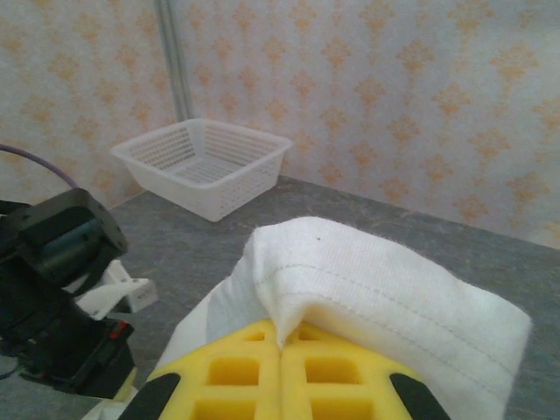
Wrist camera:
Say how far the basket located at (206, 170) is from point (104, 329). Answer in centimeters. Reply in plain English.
Around 59.7 centimetres.
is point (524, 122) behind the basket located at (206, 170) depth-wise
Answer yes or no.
no
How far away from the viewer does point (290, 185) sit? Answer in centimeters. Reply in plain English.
Its depth is about 79.2 centimetres.
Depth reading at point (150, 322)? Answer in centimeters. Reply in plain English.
The camera is 47.3 centimetres from point (150, 322).
